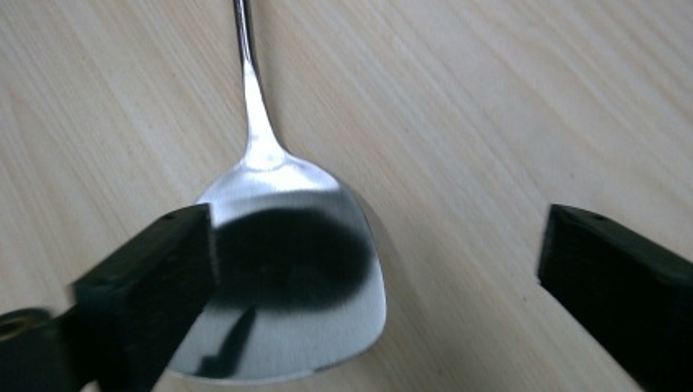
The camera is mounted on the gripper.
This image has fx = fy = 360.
Looking at this photo, what's the depth of the spatula? I need it in centimetres. Answer: 13.2
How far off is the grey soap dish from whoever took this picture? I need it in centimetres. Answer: not in the image
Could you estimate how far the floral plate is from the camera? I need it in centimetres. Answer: not in this picture
